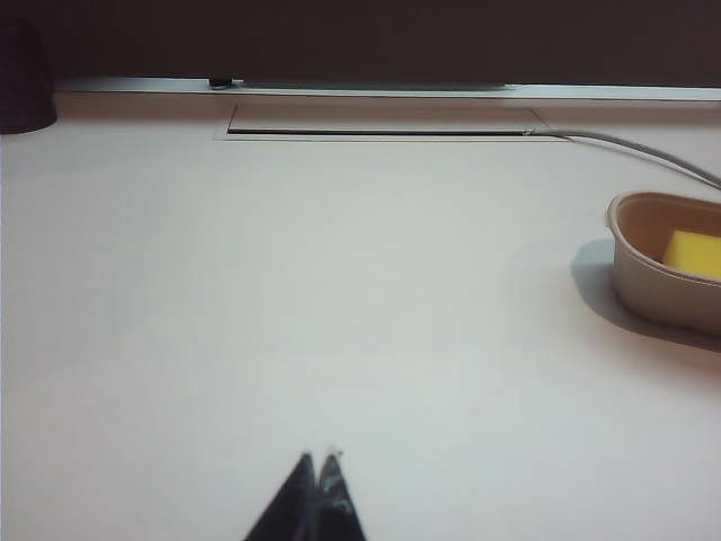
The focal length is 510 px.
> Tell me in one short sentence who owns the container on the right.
The photo can't show who owns the container.
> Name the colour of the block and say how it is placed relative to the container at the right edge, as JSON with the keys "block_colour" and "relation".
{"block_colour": "yellow", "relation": "in"}
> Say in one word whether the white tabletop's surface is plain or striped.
Plain
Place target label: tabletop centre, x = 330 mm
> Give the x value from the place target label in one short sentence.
The x value on the label is 330 mm.
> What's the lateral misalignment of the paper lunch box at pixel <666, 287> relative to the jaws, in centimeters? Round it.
right by 18
